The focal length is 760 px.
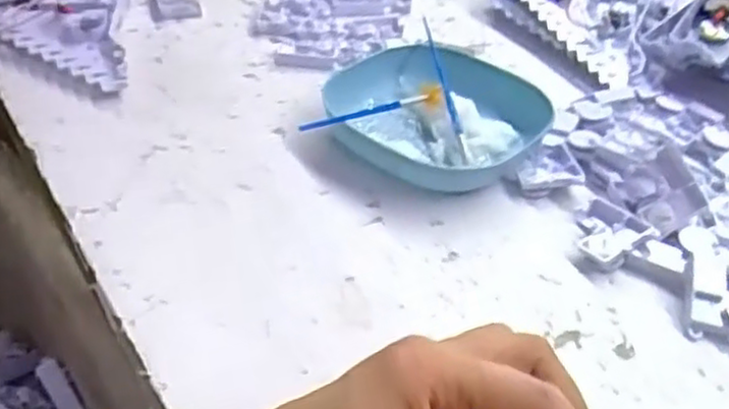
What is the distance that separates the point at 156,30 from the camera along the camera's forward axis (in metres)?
0.622

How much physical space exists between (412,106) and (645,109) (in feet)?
0.591

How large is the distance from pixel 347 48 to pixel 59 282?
54.8cm

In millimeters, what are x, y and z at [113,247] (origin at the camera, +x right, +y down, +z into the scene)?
(-140, 24, 423)

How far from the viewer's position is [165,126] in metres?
0.512

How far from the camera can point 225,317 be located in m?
0.389

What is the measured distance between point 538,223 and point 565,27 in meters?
0.240

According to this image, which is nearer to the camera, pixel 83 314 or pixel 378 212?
pixel 378 212

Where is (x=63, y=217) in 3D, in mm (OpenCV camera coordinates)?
(-172, 7, 434)

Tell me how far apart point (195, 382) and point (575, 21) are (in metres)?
0.448

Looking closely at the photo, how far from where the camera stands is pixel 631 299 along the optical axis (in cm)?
42.6

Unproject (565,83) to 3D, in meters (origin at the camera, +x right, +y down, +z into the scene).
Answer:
(0.161, -0.097, 0.607)

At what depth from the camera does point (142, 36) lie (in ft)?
2.003

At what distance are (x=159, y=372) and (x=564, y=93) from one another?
390mm

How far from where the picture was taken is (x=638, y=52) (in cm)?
60.6

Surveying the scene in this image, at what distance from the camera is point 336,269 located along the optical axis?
1.394 feet

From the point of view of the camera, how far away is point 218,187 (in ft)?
1.534

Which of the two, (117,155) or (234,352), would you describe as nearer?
(234,352)

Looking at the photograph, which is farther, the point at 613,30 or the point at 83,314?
the point at 83,314

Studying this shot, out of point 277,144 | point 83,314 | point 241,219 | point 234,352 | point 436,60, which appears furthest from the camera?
point 83,314

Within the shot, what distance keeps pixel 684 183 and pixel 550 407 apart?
269 mm

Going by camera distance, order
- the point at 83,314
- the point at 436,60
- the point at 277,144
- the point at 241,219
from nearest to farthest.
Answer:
the point at 241,219, the point at 277,144, the point at 436,60, the point at 83,314

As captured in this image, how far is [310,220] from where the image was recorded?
1.481 ft
